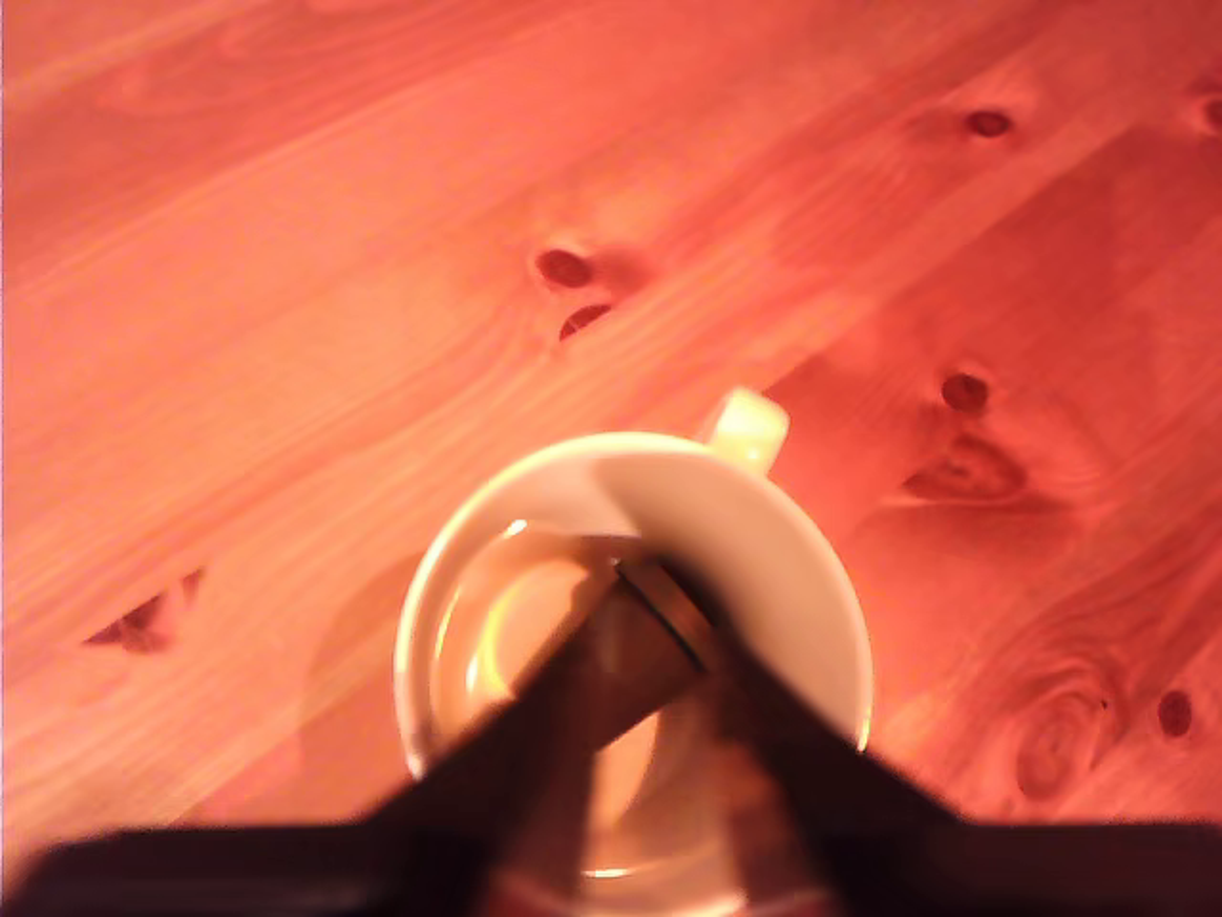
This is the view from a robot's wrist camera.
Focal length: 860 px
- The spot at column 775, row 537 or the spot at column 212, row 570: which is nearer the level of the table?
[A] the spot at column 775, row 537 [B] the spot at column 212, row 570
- [B] the spot at column 212, row 570
